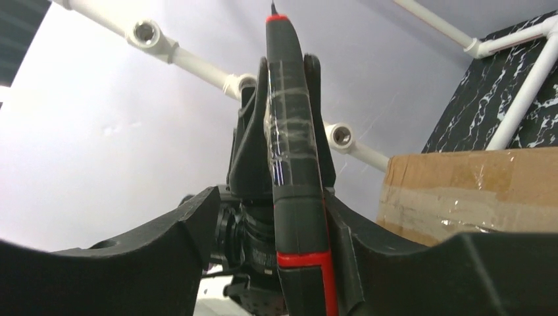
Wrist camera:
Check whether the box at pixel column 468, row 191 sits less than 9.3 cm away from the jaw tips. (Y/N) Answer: N
